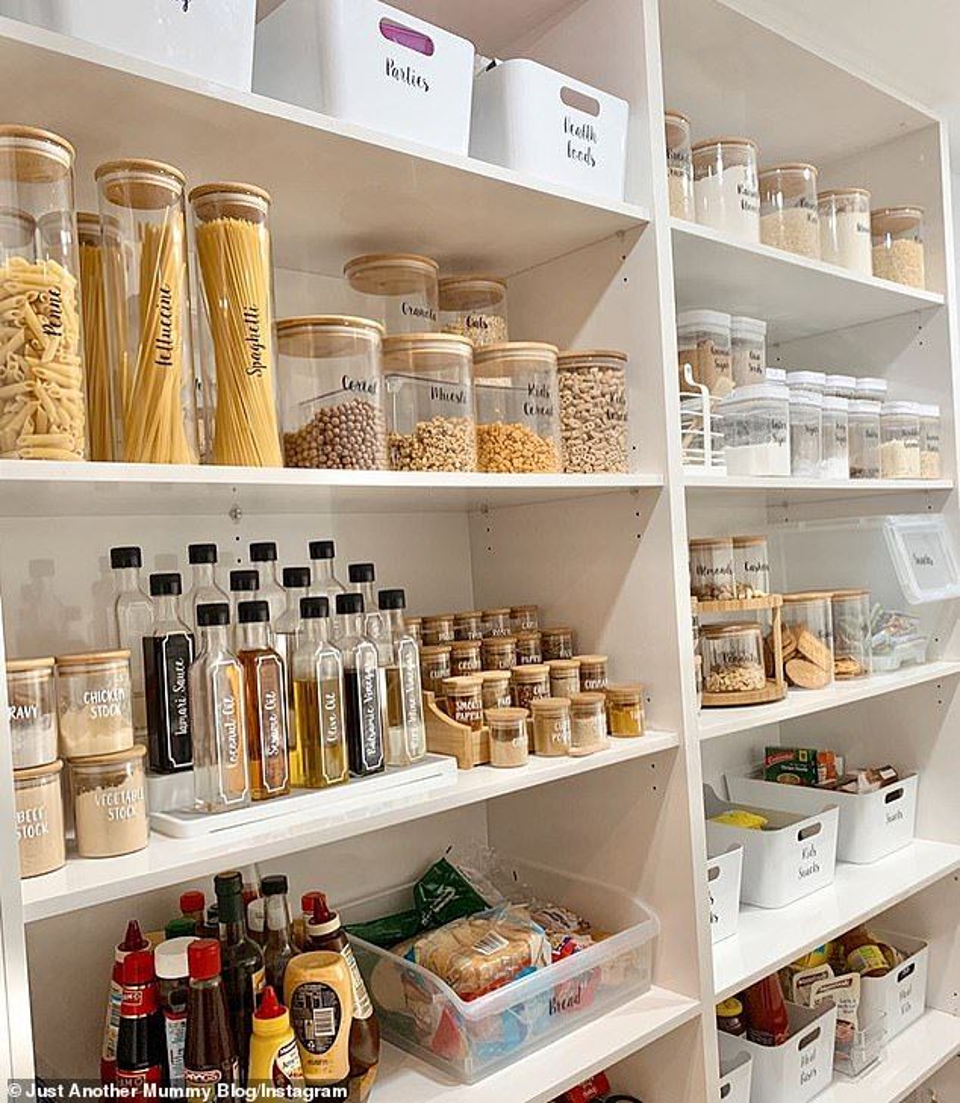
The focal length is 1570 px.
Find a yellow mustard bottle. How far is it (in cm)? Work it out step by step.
Pixel: (321, 1016)
Endpoints: (314, 952), (327, 1085)
Size in the image = sqrt((327 - 314)**2 + (1085 - 952)**2) = 134 px
Real size ~ 15.5 cm
Distance from the camera = focal length * real size / size in the image = 1570 * 15.5 / 134 = 181.6 cm
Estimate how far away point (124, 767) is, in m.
1.671
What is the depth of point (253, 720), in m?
1.798
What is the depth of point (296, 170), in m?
1.877
